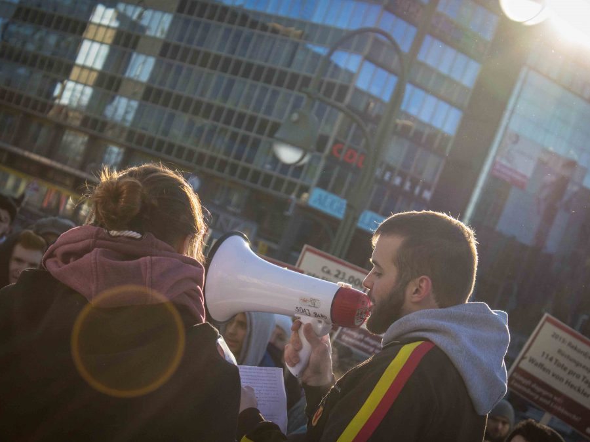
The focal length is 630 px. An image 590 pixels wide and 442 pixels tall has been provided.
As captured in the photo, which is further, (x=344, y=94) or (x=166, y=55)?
(x=166, y=55)

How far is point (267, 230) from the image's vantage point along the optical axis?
35.0m

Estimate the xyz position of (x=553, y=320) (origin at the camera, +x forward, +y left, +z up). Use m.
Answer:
(5.50, -2.24, -0.86)

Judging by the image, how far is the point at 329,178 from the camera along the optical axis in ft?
111

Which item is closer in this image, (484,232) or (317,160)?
(484,232)

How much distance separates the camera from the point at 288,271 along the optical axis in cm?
222

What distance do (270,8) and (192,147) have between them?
31.0ft

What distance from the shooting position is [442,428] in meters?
1.78

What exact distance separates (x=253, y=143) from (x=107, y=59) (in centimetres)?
1416

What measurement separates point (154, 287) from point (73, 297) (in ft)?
0.68

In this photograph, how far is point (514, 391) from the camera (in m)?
5.67

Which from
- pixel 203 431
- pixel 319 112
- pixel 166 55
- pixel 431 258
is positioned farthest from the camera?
pixel 166 55

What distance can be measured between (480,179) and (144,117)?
124 feet

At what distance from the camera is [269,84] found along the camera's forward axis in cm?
3661

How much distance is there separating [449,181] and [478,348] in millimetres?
2354

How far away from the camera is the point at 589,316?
35.1 feet

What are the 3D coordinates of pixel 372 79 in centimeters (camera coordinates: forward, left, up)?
(3419, -417, 767)

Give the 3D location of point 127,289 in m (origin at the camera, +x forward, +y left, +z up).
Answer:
(1.57, 0.42, -0.17)

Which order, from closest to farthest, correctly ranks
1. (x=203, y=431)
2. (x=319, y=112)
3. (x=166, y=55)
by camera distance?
(x=203, y=431)
(x=319, y=112)
(x=166, y=55)

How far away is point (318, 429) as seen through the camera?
1.90m

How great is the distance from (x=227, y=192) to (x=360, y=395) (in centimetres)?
3529

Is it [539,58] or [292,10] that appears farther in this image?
[292,10]

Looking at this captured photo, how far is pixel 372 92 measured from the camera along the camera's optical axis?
34.2m
